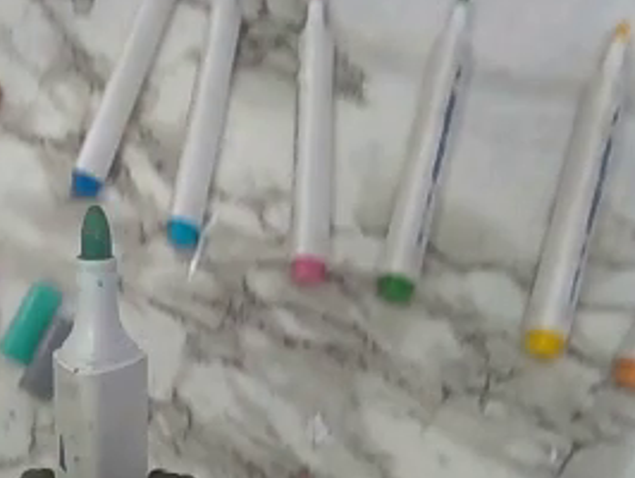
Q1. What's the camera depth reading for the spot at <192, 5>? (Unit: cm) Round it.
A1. 38

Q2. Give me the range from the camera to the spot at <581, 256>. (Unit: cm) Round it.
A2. 31

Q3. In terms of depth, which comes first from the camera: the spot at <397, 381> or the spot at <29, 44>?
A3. spot at <397, 381>

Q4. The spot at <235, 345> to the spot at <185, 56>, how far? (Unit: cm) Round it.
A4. 12

